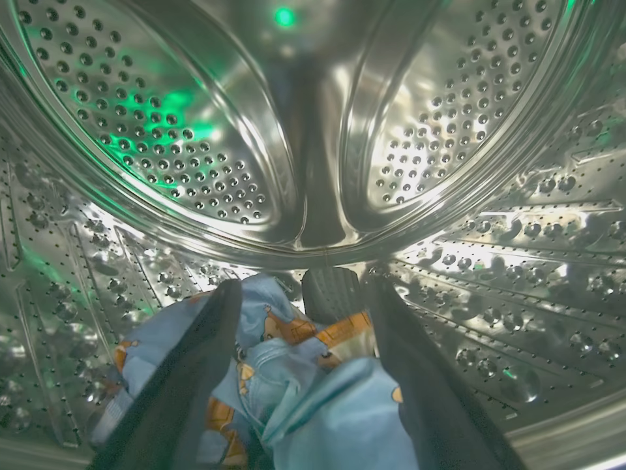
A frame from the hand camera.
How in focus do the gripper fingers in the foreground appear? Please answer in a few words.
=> Blurry and out of focus.
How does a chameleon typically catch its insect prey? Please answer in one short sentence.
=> A chameleon catches insects by rapidly projecting its long, sticky tongue.
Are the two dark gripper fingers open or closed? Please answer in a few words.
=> Open, with a gap between them.
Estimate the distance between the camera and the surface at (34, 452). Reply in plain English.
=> Along the camera's viewing axis, the surface at (34, 452) is 0.130 m out.
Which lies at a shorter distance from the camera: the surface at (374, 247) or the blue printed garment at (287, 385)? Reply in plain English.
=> Checking the surface at (374, 247) against the blue printed garment at (287, 385), the one with less depth is the blue printed garment at (287, 385).
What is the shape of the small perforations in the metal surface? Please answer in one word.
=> Round
